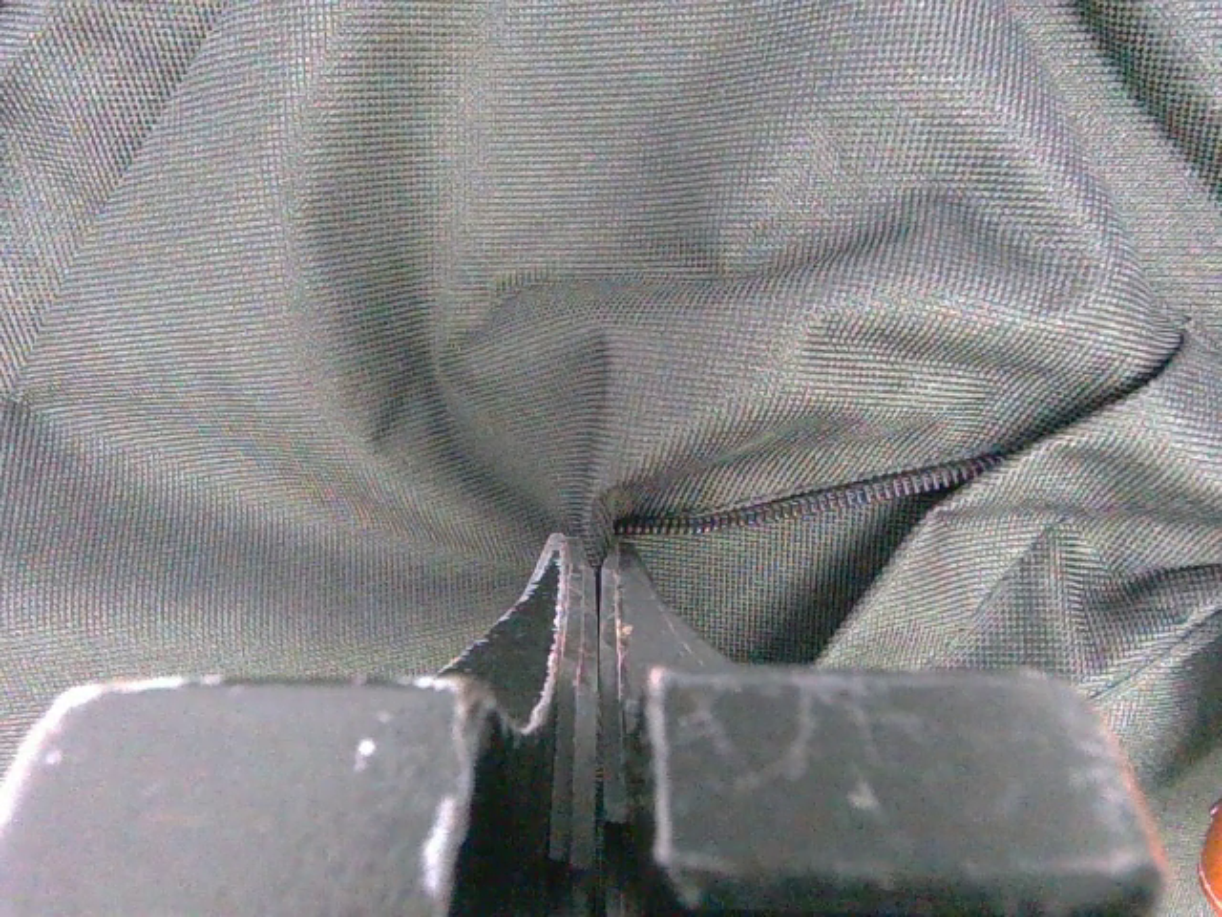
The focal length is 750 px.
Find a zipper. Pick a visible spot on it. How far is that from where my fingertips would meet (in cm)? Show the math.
Where the fingertips would meet: pixel (595, 554), depth ≈ 14.9 cm
Zipper: pixel (930, 478), depth ≈ 13.7 cm
Forward = object depth - fingertip depth = 13.7 - 14.9 = -1.2 cm
Right of the fingertips ≈ 6.2 cm
Down from the fingertips ≈ -1.5 cm
Distance = √(forward² + right² + down²) = √((-1.2)² + 6.2² + (-1.5)²) = 6.5 cm
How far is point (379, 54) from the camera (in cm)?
12.9
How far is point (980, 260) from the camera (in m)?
0.124
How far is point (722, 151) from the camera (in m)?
0.126
